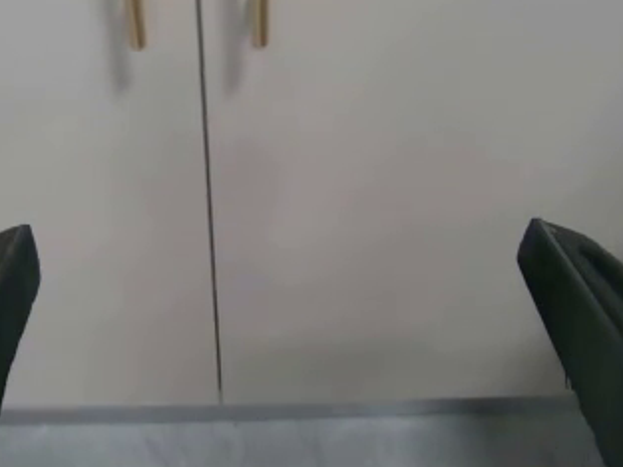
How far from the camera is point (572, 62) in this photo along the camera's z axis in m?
0.481

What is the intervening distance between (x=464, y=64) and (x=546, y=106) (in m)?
0.077

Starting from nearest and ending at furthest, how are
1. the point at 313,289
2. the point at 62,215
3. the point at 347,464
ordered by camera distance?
1. the point at 62,215
2. the point at 313,289
3. the point at 347,464

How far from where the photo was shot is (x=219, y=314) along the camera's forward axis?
61.0 centimetres

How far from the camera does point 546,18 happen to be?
0.455 meters

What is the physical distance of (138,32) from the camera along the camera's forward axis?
39.6 centimetres

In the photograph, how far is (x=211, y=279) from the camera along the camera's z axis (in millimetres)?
578

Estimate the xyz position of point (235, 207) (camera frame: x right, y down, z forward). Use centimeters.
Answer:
(-6.3, -2.1, 52.9)

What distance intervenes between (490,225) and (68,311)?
0.386 meters

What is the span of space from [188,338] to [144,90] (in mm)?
270

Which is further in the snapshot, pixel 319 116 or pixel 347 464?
pixel 347 464

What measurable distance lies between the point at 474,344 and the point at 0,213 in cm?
47.3

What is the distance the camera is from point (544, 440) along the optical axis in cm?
82.9

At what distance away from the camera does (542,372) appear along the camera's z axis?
2.365 feet

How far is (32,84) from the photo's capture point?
0.434 metres

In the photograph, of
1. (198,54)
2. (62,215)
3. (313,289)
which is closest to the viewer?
(198,54)

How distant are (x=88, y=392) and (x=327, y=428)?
0.303m

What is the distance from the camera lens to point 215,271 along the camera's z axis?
0.573 metres

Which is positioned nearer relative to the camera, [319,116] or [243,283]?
[319,116]

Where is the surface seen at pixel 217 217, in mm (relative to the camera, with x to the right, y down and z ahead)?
(-79, -13, 532)

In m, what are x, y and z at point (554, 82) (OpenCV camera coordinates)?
(0.170, -0.107, 0.490)

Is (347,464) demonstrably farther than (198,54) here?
Yes
